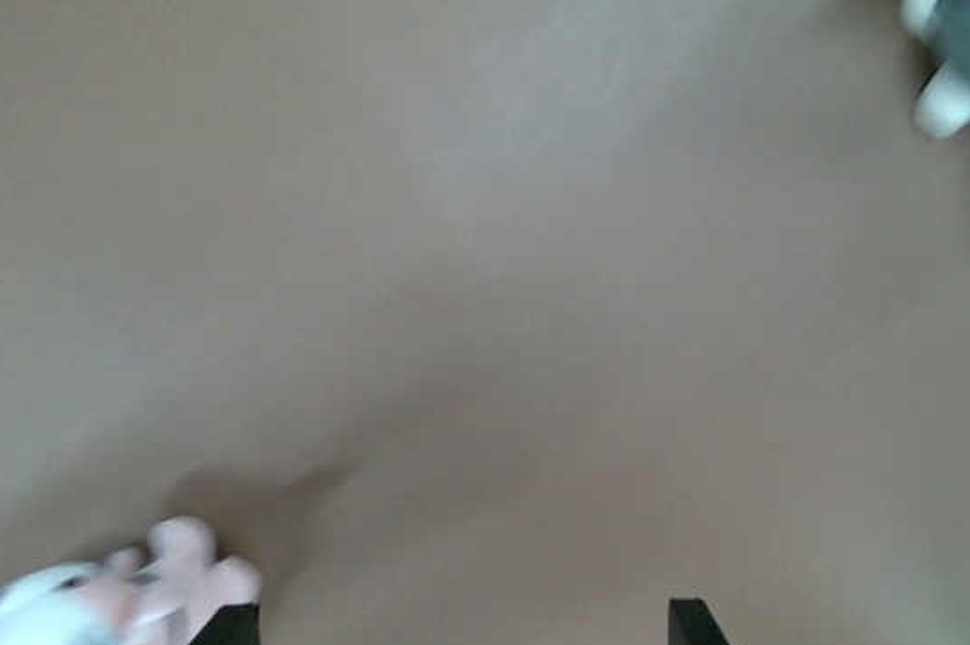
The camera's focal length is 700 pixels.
the pink toy left-right offset (mm):
left 247
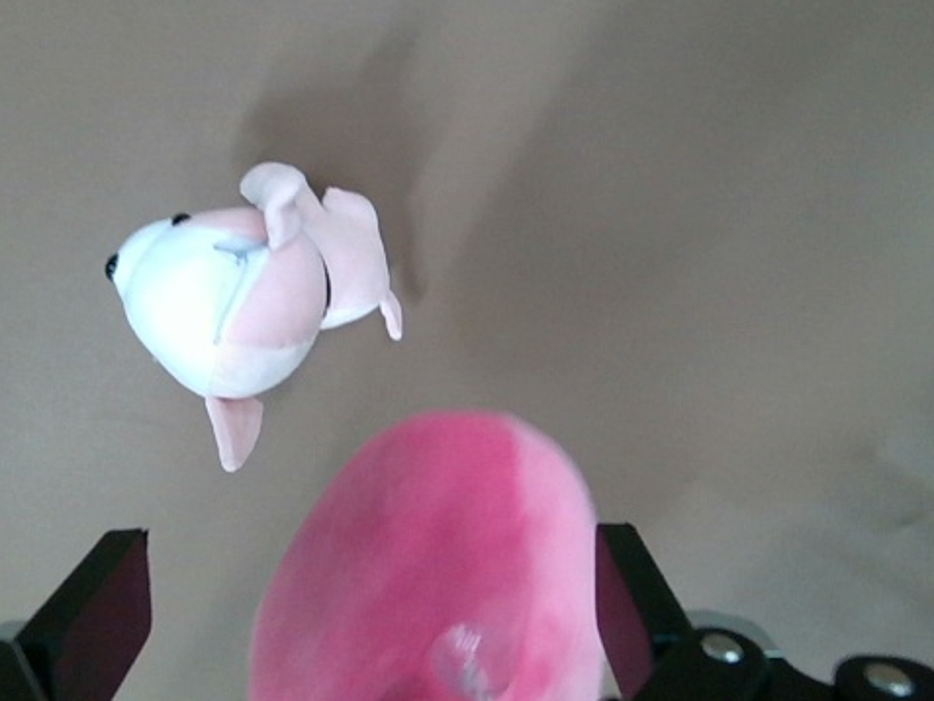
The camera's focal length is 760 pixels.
the pink toy seen at (x=228, y=292) left-right offset (mm):
left 83
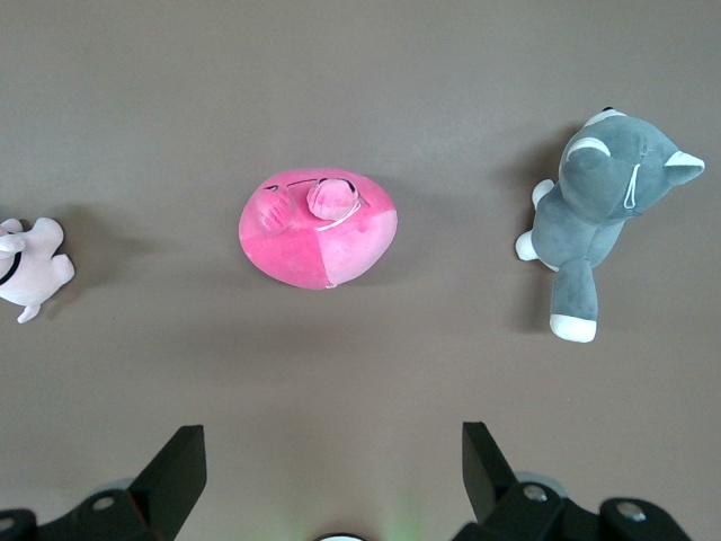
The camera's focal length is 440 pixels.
the pink toy seen at (x=317, y=228) left-right offset (mm):
left 35
